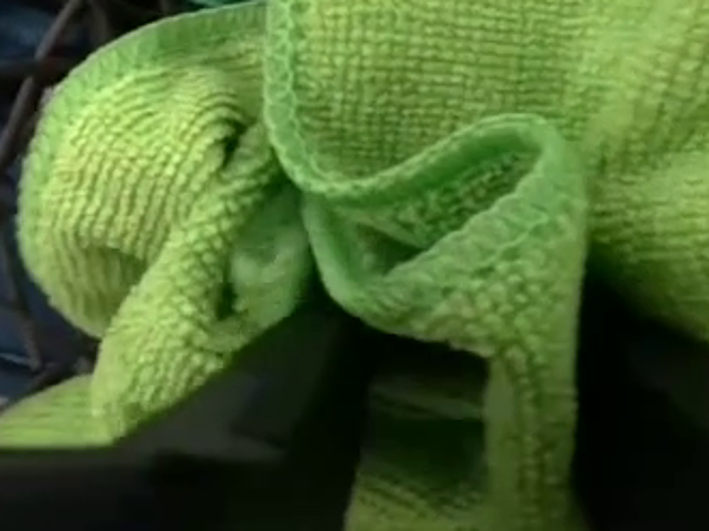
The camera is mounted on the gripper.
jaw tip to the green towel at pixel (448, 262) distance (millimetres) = 39
